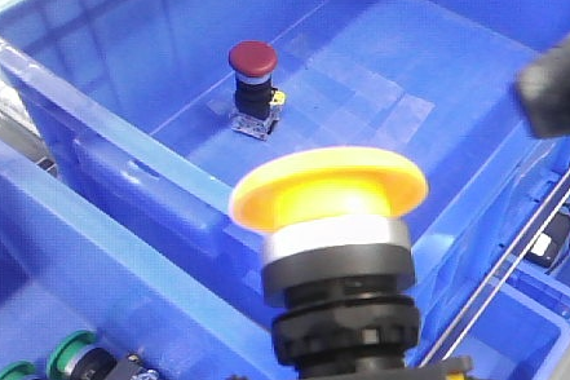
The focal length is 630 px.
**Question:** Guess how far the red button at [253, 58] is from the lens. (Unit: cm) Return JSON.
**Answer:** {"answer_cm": 54.0}

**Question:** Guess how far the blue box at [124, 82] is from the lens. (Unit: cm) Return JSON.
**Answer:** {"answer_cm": 49.0}

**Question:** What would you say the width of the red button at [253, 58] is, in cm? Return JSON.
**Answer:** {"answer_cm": 4.1}

